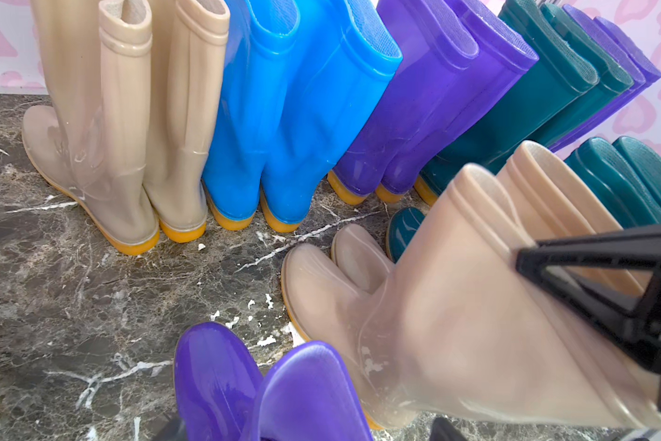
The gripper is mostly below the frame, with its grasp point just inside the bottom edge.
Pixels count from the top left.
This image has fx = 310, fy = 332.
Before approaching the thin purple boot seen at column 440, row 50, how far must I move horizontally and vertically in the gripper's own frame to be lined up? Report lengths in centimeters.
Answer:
13.6 centimeters to the right; 12.0 centimeters up
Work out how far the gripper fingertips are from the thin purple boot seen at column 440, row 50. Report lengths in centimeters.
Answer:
~35.8 centimeters
